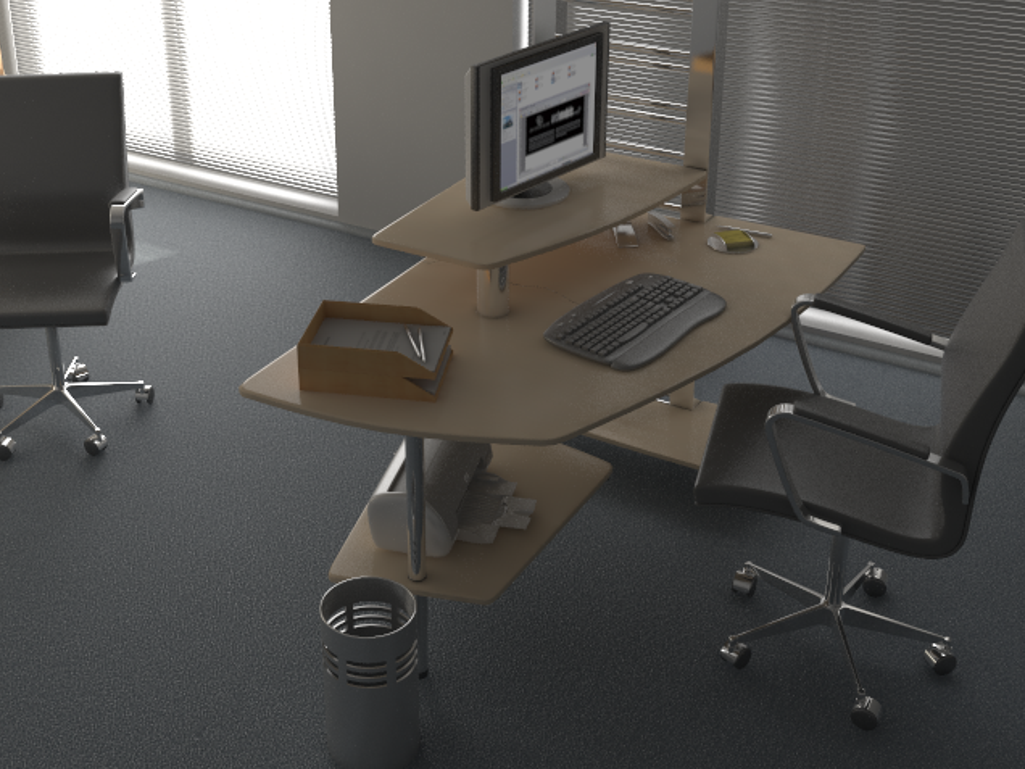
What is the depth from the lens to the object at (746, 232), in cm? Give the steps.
Edges: (718, 227), (771, 236)
Real span across the view: about 14.6 cm
Span in pixels = sqrt((771 - 718)^2 + (236 - 227)^2) = 54 px
Focal length: about 1430 px
Distance from the camera = focal length * real span / span in pixels = 1430 * 14.6 / 54 = 386.6 cm
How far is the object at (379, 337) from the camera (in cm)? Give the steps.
Edges: (304, 334), (447, 347)
Real span across the view: about 32.4 cm
Span in pixels = sqrt((447 - 304)^2 + (347 - 334)^2) = 144 px
Distance from the camera = focal length * real span / span in pixels = 1430 * 32.4 / 144 = 321.8 cm
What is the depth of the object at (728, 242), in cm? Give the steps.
Edges: (707, 238), (756, 245)
Real span across the view: about 13.1 cm
Span in pixels = sqrt((756 - 707)^2 + (245 - 238)^2) = 49 px
Distance from the camera = focal length * real span / span in pixels = 1430 * 13.1 / 49 = 382.3 cm
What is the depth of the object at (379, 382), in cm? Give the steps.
Edges: (298, 385), (447, 366)
Real span across the view: about 34.0 cm
Span in pixels = sqrt((447 - 298)^2 + (385 - 366)^2) = 150 px
Distance from the camera = focal length * real span / span in pixels = 1430 * 34.0 / 150 = 324.1 cm
